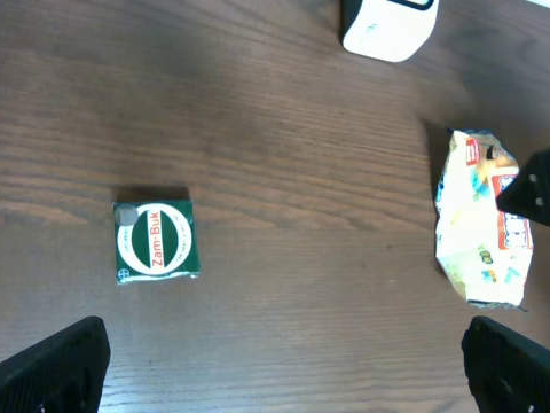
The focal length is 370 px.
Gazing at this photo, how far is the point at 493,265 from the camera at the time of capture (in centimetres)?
37.6

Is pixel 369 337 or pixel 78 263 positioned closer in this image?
pixel 78 263

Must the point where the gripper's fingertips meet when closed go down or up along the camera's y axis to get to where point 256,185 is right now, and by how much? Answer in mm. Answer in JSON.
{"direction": "up", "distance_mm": 54}

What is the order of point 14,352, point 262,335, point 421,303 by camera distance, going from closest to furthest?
1. point 14,352
2. point 262,335
3. point 421,303

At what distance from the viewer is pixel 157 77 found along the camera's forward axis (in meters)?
0.343

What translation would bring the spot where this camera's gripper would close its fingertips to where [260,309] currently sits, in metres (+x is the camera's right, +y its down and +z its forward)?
(-0.014, 0.059, 0.243)

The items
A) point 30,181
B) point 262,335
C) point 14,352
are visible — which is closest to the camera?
point 14,352

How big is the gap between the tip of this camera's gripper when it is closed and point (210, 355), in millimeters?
248

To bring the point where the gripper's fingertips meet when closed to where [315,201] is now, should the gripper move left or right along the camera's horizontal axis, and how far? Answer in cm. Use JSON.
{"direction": "right", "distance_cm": 4.0}

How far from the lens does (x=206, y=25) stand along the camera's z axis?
1.203ft

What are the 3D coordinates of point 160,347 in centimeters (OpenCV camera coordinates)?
(-9.4, 11.5, 30.6)

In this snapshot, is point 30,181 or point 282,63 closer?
point 30,181

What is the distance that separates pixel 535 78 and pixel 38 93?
24.06 inches

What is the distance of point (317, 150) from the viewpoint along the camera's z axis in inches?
15.14

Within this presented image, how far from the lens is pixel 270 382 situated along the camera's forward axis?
33.1 centimetres

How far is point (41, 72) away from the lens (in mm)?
312

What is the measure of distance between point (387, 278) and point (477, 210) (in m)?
0.119

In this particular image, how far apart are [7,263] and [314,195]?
264 mm

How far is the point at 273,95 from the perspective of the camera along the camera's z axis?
1.240ft

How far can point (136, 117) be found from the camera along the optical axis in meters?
0.331

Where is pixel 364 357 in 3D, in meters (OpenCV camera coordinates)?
(0.089, 0.149, 0.364)

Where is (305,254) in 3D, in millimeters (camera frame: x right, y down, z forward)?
(30, 46, 361)

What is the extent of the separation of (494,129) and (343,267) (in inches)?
11.39

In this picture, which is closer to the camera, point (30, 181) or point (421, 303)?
point (30, 181)

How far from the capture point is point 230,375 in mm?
320

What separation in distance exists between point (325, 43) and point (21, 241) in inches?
13.70

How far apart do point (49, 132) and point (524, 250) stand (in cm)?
45.3
